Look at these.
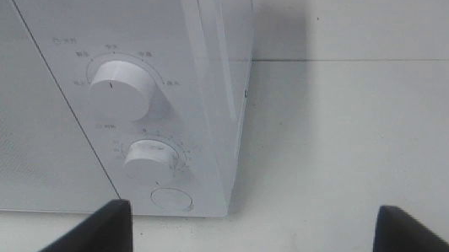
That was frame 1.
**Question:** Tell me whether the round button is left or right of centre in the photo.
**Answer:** left

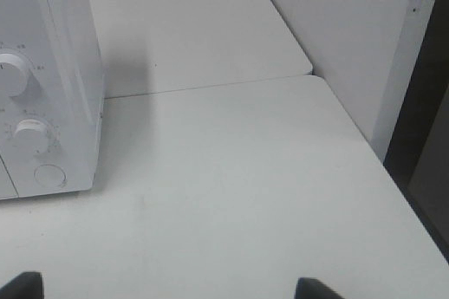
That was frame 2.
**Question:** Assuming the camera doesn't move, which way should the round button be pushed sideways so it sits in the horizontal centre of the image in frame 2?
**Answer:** right

